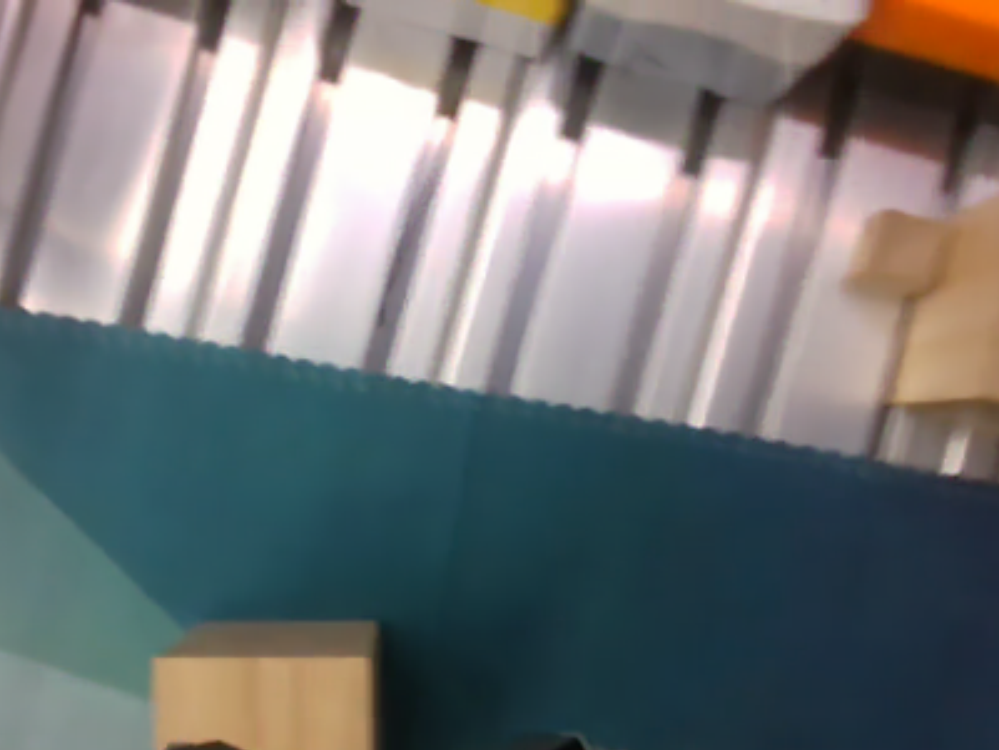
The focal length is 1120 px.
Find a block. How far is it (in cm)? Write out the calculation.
Location: (262, 683)
Edges: (155, 707), (377, 707)
Size in the image = 377 − 155 = 222 px
Real size ≈ 5.9 cm
Distance from the camera = focal length × real size / size in the image = 1120 × 5.9 / 222 = 29.8 cm
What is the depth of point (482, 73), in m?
0.360
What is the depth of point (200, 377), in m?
0.359
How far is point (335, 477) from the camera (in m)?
0.358
